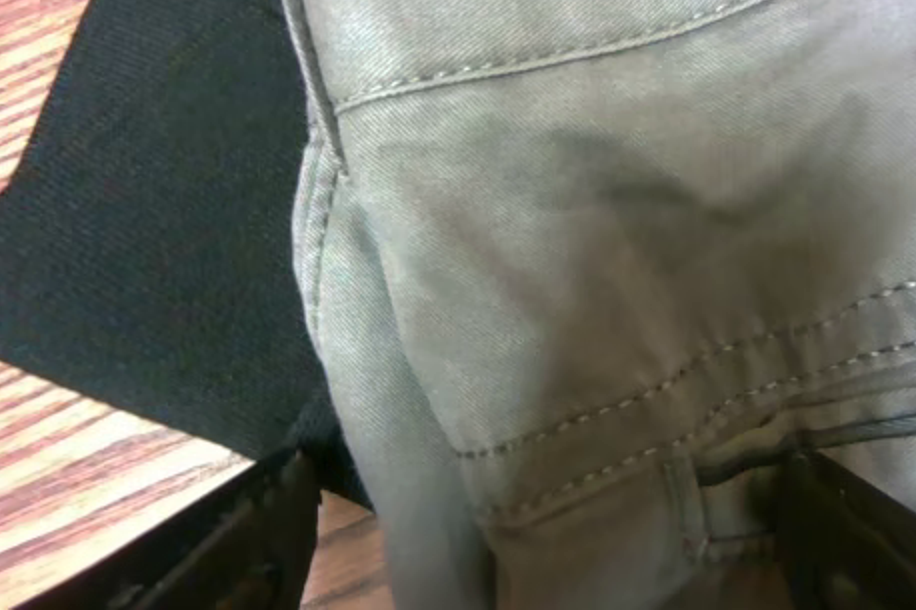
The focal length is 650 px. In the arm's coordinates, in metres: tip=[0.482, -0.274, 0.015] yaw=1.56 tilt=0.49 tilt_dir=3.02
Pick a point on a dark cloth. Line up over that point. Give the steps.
Dark cloth: at (109, 279)
Going straight down, the gripper lands at: (542, 468)
Error right in the picture ~ -0.075 m
Error up in the picture ~ 0.030 m
Picture right, in the arm's axes = (cos(yaw), sin(yaw)) = (cos(1.56), sin(1.56)) = (0.011, 1.000)
Picture up, in the arm's axes = (-sin(yaw), cos(yaw)) = (-1.000, 0.011)
Move = error right * picture right + error up * picture up = -0.075 * (0.011, 1.000) + 0.030 * (-1.000, 0.011) = (-0.031, -0.075) m
New position = tip + move = (0.482, -0.274) + (-0.031, -0.075) = (0.451, -0.349) m
Length of the move = sqrt((-0.031)**2 + (-0.075)**2) = 0.081 m
Lined up before the move (within 0.02 m)? 0.081 >= 0.02, so no
